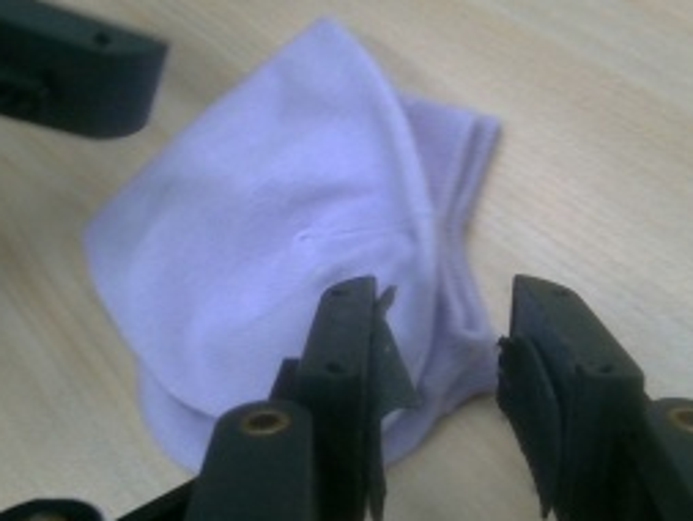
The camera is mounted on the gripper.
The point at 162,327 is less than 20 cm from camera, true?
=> Yes.
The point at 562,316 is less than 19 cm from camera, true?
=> Yes.
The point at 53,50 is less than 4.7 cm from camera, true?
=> No.
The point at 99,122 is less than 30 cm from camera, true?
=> Yes.
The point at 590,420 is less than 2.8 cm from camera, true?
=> No.
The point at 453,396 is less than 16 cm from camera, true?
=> Yes.
